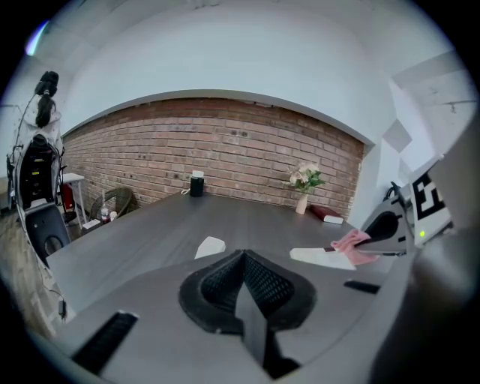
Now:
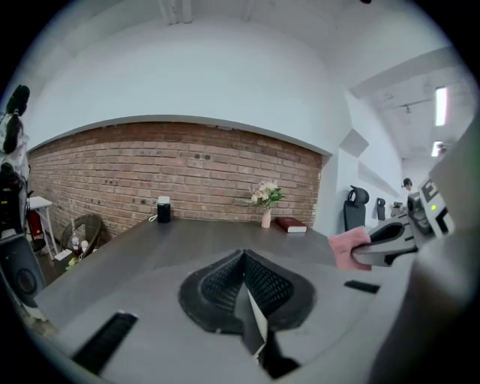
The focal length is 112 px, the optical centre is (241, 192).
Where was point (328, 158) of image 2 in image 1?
[370, 148]
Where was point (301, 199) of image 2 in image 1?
[339, 189]
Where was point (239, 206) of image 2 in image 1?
[274, 188]
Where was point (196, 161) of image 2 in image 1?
[233, 138]
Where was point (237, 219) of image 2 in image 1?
[270, 201]
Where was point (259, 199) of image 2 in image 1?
[298, 180]
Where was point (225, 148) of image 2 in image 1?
[263, 126]
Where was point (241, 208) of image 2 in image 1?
[275, 190]
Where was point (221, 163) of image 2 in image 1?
[258, 141]
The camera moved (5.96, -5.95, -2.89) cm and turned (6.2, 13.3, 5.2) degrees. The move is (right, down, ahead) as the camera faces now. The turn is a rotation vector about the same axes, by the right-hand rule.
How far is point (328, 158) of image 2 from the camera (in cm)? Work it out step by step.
Same point in image 1: (370, 148)
Lens distortion: too large to triangulate
Estimated depth: about 91.5 cm
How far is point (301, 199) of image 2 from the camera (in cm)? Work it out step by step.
Same point in image 1: (339, 189)
Lens distortion: too large to triangulate
Estimated depth: about 96.4 cm
